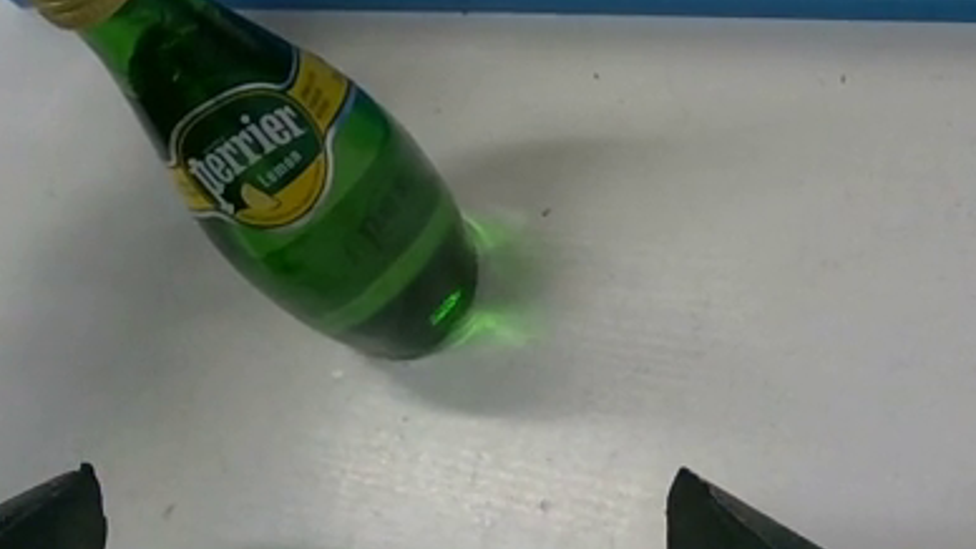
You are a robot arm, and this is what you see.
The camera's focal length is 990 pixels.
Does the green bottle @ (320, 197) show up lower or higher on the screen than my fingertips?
higher

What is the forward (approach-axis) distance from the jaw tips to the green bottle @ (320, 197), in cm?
12.6cm

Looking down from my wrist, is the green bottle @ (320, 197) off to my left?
yes

